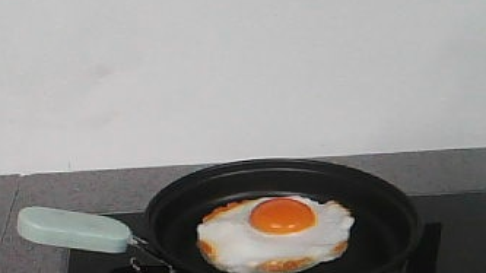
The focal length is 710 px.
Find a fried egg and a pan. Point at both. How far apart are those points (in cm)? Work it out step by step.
Fried egg: pixel (285, 235), depth ≈ 44.5 cm
Pan: pixel (388, 228), depth ≈ 45.2 cm
Offset in the image plane ≈ 6.6 cm
Depth offset = 45.2 - 44.5 = 0.7 cm
Total distance = sqrt(offset in the image plane^2 + depth offset^2) = sqrt(6.6^2 + 0.7^2) = 6.6 cm
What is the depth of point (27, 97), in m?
0.69
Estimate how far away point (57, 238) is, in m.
0.39
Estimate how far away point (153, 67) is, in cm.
68.4
